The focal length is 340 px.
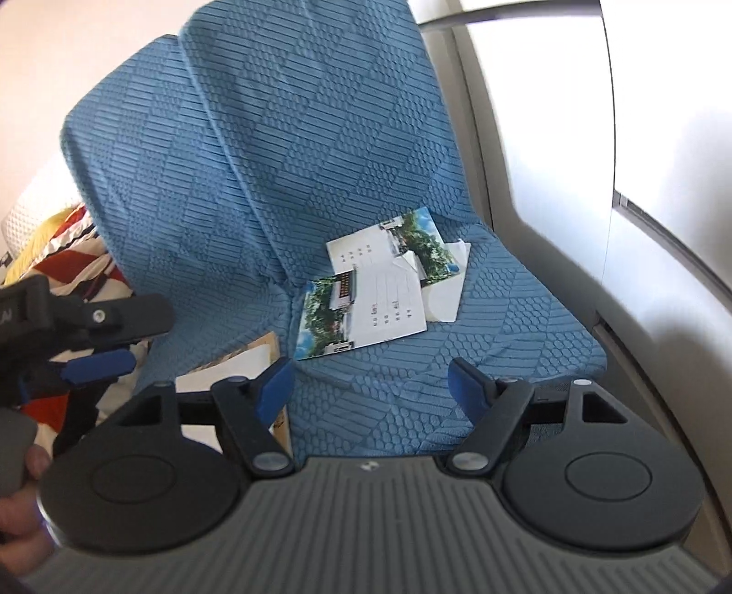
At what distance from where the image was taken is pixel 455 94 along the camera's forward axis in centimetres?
53.5

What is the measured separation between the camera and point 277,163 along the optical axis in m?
0.483

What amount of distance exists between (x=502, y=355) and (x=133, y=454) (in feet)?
1.141

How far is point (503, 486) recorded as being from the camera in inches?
1.92

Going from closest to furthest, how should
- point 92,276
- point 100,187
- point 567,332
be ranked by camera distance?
point 567,332 < point 100,187 < point 92,276

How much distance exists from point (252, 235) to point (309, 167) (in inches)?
5.95

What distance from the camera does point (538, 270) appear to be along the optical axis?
567mm

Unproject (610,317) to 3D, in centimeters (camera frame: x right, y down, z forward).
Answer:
(34.1, 4.6, 40.1)

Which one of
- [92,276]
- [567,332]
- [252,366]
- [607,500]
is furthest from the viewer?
[92,276]

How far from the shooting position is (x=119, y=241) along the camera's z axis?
0.519 metres

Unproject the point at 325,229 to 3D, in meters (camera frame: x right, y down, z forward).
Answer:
(-0.078, -0.095, 0.559)

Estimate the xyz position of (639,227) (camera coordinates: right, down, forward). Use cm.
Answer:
(30.5, -6.7, 29.6)

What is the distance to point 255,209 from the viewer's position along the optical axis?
1.646 ft

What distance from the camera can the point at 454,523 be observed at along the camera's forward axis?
4.1 centimetres

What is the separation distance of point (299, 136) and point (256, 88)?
10.4cm

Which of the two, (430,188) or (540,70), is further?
(430,188)

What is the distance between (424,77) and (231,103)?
29.6cm

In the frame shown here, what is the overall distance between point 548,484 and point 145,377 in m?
0.670

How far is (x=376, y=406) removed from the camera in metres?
0.344

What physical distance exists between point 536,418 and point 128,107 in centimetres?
66.3

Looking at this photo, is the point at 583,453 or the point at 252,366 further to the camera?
the point at 252,366

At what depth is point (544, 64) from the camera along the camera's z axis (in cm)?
32.0

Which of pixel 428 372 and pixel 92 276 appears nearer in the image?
pixel 428 372
